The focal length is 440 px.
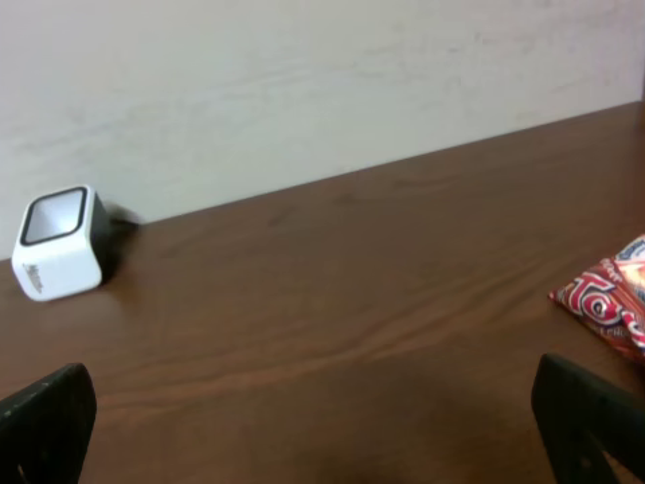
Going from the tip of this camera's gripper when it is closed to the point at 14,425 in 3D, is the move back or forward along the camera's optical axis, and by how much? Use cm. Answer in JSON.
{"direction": "back", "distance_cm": 2.7}

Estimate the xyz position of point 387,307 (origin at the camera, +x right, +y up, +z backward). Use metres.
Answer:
(0.055, -0.055, -0.373)

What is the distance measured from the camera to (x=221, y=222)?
57.0cm

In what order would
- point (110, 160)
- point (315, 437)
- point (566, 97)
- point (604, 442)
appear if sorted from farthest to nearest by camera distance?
point (566, 97)
point (110, 160)
point (315, 437)
point (604, 442)

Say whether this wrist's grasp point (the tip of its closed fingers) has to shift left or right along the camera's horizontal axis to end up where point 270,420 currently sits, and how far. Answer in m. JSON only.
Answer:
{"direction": "left", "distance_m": 0.032}

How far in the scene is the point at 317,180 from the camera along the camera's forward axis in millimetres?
623

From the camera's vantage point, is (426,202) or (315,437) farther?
(426,202)

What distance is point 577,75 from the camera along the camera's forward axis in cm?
61.4

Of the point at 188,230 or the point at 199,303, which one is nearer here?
the point at 199,303

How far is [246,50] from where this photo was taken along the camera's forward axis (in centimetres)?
52.2

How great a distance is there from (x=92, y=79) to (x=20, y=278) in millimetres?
246

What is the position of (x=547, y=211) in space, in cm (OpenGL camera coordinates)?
(22.9, 3.1, -45.0)

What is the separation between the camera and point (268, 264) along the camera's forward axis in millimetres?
463

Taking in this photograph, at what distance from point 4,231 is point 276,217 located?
384 mm

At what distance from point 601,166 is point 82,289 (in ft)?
1.99

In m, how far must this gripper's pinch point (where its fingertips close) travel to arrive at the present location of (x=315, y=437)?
0.21

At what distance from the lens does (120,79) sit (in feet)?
1.69

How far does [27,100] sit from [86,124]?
0.227 ft

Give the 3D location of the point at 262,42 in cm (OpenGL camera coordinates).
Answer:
(-7.2, 24.0, -52.0)

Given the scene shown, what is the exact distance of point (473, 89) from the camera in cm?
59.6

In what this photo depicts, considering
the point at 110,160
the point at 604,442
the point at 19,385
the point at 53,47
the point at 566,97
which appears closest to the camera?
the point at 604,442

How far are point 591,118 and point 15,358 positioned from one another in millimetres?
771

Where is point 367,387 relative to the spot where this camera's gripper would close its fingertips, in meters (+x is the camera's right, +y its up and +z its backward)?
(0.035, -0.067, -0.211)

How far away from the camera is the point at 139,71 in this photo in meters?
0.51

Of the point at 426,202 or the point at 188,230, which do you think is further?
the point at 188,230

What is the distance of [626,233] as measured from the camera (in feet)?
1.30

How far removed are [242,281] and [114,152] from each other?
269 millimetres
